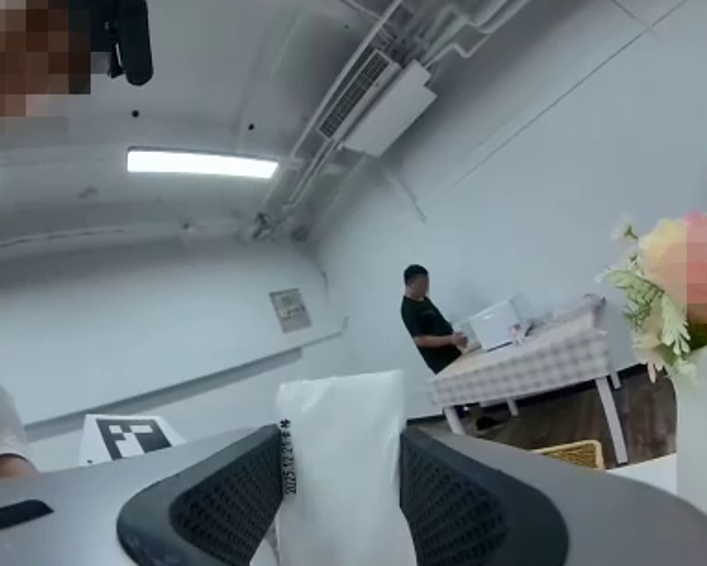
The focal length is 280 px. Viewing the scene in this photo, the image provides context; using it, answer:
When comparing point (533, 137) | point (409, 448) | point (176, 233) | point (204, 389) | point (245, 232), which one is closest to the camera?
point (409, 448)

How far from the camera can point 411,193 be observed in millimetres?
2834

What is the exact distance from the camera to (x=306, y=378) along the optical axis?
319.1 cm

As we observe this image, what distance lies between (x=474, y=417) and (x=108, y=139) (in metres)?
4.06

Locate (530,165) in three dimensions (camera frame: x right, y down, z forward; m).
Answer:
(1.447, -0.962, 2.012)

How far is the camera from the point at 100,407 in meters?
1.80

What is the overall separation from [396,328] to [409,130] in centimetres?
216.5

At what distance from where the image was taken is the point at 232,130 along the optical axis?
2384 millimetres

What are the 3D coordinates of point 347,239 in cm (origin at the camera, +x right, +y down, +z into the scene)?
(-8.1, -55.6, 355.3)

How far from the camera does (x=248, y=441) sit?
9.0 cm

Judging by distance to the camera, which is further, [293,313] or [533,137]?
[293,313]

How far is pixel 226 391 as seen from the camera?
2594 millimetres

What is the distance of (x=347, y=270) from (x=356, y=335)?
855 mm

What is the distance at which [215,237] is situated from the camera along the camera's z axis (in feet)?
10.54

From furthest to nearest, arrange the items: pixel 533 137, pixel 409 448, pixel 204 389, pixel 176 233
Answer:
1. pixel 176 233
2. pixel 204 389
3. pixel 533 137
4. pixel 409 448

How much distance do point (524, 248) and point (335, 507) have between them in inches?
99.33

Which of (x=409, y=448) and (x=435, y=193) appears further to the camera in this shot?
(x=435, y=193)

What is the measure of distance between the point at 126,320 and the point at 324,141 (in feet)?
8.79

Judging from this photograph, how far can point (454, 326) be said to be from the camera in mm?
2655

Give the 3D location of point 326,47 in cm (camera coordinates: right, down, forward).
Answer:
(-20.5, -204.1, 201.3)

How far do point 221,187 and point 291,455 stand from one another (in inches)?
128.68

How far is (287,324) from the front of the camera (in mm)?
3308

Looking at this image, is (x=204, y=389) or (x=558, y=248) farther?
(x=204, y=389)
